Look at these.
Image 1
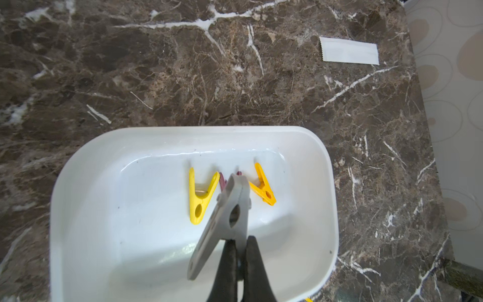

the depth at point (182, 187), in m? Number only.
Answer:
0.191
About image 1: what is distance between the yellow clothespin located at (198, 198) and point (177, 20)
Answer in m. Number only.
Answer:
0.203
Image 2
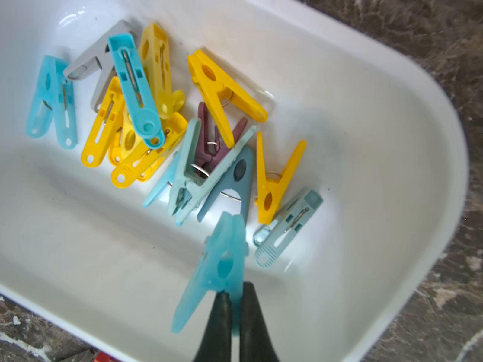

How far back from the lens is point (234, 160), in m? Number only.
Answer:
0.124
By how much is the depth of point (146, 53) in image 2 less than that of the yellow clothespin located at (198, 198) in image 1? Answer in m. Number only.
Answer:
0.066
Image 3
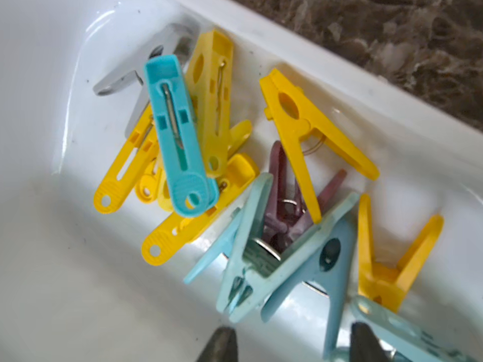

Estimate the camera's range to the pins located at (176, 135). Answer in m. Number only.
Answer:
0.122
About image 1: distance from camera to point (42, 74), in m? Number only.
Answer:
0.159
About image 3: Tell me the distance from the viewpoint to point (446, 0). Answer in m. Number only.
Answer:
0.107
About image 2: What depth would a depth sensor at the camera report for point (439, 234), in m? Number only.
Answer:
0.074
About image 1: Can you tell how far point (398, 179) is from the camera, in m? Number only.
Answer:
0.344
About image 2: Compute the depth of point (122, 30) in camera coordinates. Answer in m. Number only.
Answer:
0.118
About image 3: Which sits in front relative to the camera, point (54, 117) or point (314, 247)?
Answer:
point (314, 247)
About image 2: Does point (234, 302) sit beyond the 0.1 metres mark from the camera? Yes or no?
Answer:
No.
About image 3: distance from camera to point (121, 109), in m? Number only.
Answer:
0.179
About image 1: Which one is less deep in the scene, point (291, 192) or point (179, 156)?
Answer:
point (179, 156)
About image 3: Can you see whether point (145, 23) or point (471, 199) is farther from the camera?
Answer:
point (145, 23)
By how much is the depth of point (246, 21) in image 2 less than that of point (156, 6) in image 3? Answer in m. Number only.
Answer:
0.077
